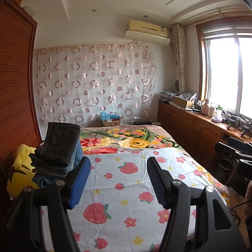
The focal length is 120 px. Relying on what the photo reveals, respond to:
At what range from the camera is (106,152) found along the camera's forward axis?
1063mm

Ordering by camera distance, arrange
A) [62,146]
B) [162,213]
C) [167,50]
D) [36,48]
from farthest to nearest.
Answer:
[167,50], [36,48], [62,146], [162,213]

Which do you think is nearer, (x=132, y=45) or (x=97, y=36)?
(x=97, y=36)

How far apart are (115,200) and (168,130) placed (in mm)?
2027

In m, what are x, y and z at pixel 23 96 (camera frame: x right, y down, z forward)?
(-0.945, -0.283, 0.768)

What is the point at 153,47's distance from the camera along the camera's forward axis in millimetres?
1980

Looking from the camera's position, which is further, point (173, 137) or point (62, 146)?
point (173, 137)

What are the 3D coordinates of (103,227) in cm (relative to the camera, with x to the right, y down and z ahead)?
(-5.9, 27.9, 23.7)

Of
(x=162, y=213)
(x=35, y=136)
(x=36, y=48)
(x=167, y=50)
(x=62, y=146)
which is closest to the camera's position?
(x=162, y=213)

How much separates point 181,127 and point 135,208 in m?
1.755

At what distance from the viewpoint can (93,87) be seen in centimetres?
198.2

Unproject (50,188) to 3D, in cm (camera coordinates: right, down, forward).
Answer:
(-5.4, 4.5, 6.5)

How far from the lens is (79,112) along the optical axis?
2066 mm

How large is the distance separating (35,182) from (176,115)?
6.732 ft

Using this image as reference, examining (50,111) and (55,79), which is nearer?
(55,79)

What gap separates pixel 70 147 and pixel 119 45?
2.115 m

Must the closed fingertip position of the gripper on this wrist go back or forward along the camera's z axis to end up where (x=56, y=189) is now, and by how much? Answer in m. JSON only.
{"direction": "back", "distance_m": 0.064}

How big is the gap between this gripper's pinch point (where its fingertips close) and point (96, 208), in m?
0.285

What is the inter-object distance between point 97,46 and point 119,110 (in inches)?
50.90

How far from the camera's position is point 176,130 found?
194.0 cm

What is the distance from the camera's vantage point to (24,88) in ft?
2.549

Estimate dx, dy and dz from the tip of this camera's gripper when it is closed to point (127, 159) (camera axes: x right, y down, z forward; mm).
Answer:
(14, 123, 418)

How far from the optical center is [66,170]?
0.307m

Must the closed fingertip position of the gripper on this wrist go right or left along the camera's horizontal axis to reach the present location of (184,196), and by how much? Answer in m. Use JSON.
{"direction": "right", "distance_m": 0.048}

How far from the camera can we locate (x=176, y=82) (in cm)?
232.9

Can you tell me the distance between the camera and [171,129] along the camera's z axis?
2.095m

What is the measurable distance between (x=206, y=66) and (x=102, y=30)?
1.981 meters
